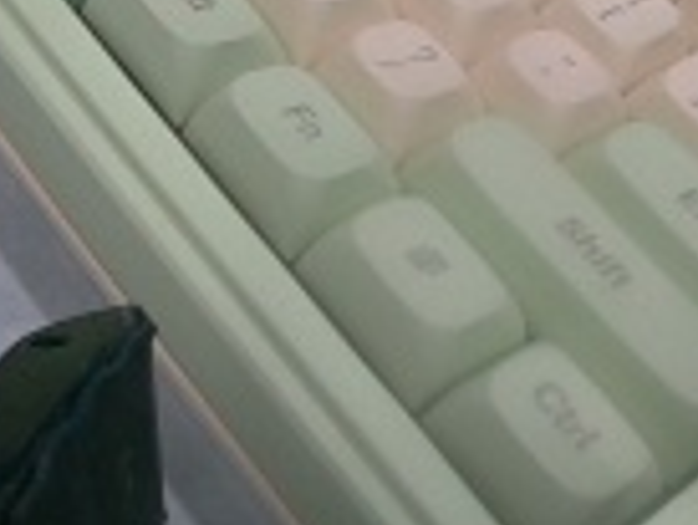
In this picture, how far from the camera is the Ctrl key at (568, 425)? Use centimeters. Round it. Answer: 12 centimeters
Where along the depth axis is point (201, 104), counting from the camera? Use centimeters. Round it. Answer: 14 centimeters
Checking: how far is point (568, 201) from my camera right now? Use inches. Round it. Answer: 5 inches
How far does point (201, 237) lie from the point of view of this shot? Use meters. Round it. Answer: 0.13 meters
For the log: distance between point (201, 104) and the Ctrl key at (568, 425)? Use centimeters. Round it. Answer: 6 centimeters
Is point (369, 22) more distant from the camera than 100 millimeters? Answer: Yep
